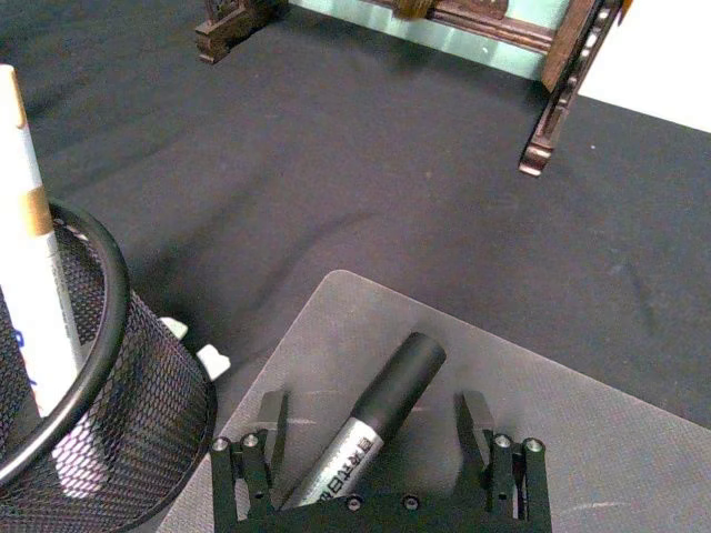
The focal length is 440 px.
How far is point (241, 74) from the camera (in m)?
0.323
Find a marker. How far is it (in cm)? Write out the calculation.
Position in the image: (381, 410)
Edges: (349, 418), (385, 443)
Size in pixels = sqrt((385 - 349)^2 + (443 - 418)^2) = 44 px
Real size ≈ 1.7 cm
Distance = focal length * real size / size in pixels = 440 * 1.7 / 44 = 17.0 cm
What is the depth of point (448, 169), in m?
0.269
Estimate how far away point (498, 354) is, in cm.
20.0
